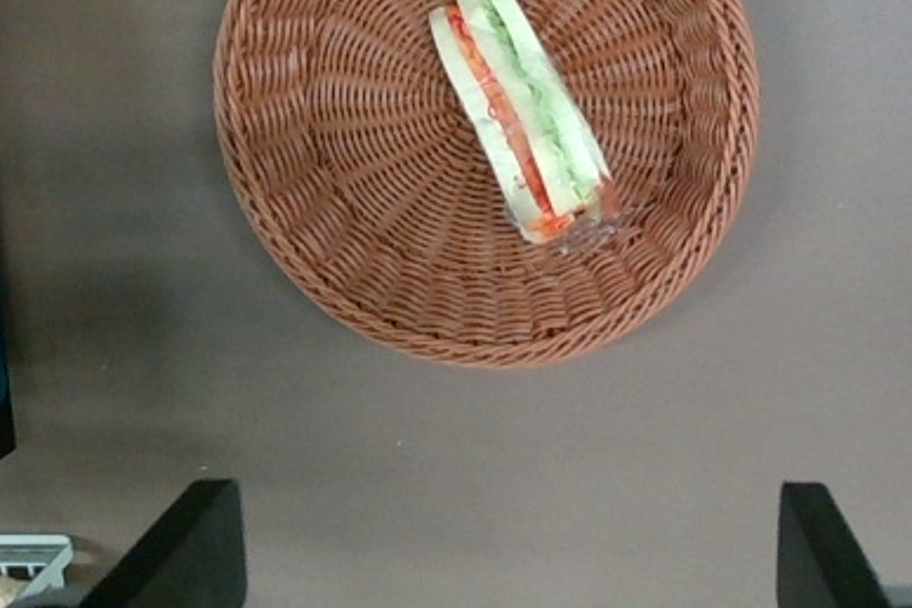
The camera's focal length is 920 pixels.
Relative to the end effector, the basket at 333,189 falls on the left.
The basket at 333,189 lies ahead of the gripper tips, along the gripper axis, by 39.0 centimetres.
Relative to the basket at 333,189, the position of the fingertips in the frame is lower.
